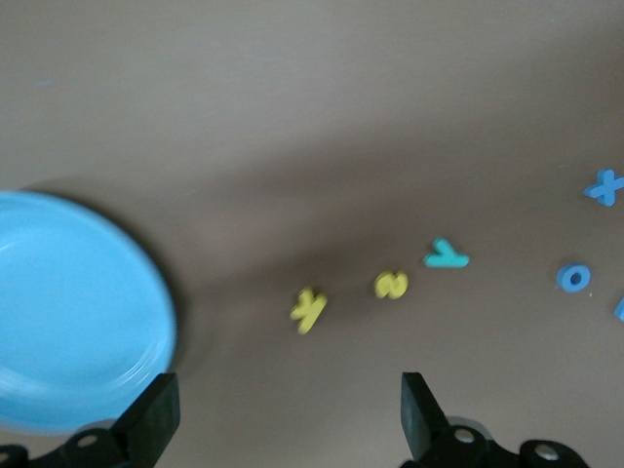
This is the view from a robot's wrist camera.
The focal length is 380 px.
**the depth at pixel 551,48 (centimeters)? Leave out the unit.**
27.0

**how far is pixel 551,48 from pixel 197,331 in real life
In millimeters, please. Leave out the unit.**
348

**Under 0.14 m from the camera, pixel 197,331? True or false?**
False

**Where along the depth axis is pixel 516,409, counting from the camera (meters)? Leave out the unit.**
0.367

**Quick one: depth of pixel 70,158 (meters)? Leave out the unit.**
0.268

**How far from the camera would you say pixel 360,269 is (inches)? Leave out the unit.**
12.2

